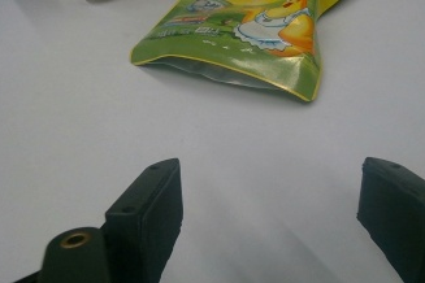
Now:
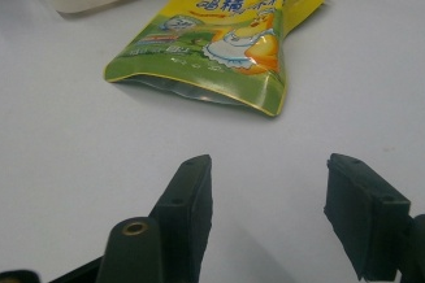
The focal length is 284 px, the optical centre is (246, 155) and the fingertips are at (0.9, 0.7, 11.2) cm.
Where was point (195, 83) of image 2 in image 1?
[225, 65]
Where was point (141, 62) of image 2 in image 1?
[168, 44]
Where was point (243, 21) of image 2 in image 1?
[274, 2]
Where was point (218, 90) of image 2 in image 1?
[250, 73]
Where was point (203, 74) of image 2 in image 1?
[234, 56]
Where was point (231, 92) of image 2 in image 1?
[264, 75]
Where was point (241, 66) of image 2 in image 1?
[274, 48]
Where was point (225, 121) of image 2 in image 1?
[256, 106]
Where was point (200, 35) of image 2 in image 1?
[231, 16]
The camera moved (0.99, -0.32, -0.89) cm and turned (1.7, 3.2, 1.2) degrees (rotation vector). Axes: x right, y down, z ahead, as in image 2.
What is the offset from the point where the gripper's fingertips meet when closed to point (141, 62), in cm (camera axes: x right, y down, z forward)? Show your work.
Same point in image 1: (168, 44)
Lens distortion: small
Corrected for the turn = (168, 44) rotated by (-1.7, -3.2, -1.2) degrees = (149, 54)
Parallax in x = 149 - 141 = 8 px, too small to triangulate
Depth by eye ≈ 20.5 cm
Right of the camera = (x - centre x) · depth / focal length = (141 - 246) · 20.5 / 284 = -7.6 cm
Down from the camera = (y - centre y) · depth / focal length = (62 - 155) · 20.5 / 284 = -6.7 cm
From the fingertips = (right, down, depth) - fingertips = (-7.6, -6.7, 20.5) - (0.9, 0.7, 11.2) = (-8.5, -7.4, 9.3) cm
Is that point where the fingertips would close? no
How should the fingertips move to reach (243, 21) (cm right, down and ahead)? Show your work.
Same point in image 1: (274, 2)
Lens distortion: small
Corrected for the turn = (274, 2) rotated by (-1.7, -3.2, -1.2) degrees = (255, 13)
Parallax in x = 255 - 243 = 12 px
Pixels from centre = 255 - 246 = 9 px
Depth = (focal length · move right - pixels from centre · move ahead) / parallax = (284 · 0.99 - 9 · (-0.89)) / 12 = (281.16 - (-8.01)) / 12 = 289.17 / 12 = 24.1 cm
Right of the camera = (x - centre x) · depth / focal length = (243 - 246) · 24.1 / 284 = -0.3 cm
Down from the camera = (y - centre y) · depth / focal length = (21 - 155) · 24.1 / 284 = -11.4 cm
From the fingertips = (right, down, depth) - fingertips = (-0.3, -11.4, 24.1) - (0.9, 0.7, 11.2) = (-1.2, -12.1, 12.9) cm
Is that point where the fingertips would close? no
